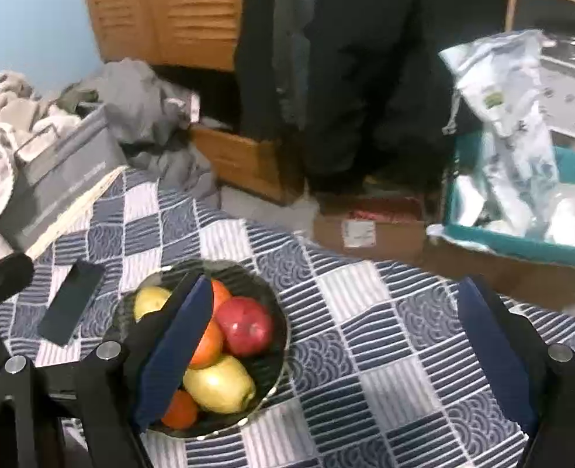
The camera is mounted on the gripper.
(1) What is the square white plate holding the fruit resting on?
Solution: The fruit is in a round, dark bowl, which rests on a patterned cloth.
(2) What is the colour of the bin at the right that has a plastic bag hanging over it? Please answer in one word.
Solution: Teal
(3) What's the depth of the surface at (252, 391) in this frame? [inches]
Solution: 14.3 inches
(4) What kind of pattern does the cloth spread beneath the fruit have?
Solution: A patchwork of checks with zigzags and stripes
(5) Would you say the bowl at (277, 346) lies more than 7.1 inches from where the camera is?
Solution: yes
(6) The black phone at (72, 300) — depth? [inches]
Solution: 19.4 inches
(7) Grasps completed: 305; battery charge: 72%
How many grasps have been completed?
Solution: 305 grasps
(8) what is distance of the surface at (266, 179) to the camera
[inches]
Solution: 40.2 inches
